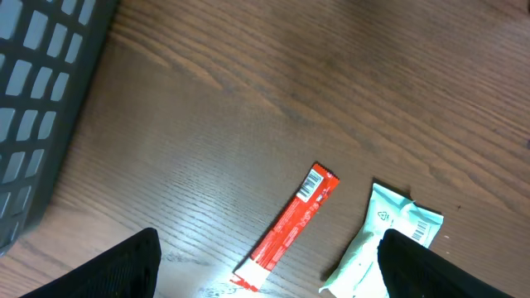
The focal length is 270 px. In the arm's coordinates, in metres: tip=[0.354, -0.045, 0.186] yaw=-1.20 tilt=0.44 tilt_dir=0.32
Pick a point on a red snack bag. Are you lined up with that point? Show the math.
Red snack bag: pixel (320, 182)
Where the gripper would land: (261, 177)
Error right in the image ≈ 0.063 m
Error up in the image ≈ -0.004 m
Image right, in the arm's axes = (cos(yaw), sin(yaw)) = (cos(-1.20), sin(-1.20)) = (0.362, -0.932)
Image up, in the arm's axes = (-sin(yaw), cos(yaw)) = (0.932, 0.362)
Move = error right * image right + error up * image up = 0.063 * (0.362, -0.932) + (-0.004) * (0.932, 0.362) = (0.019, -0.060) m
Target = tip + move = (0.354, -0.045) + (0.019, -0.060) = (0.373, -0.105) m
Length of the move = sqrt(0.019^2 + (-0.060)^2) = 0.063 m
Lined up (within 0.02 m)? 0.063 >= 0.02, so no
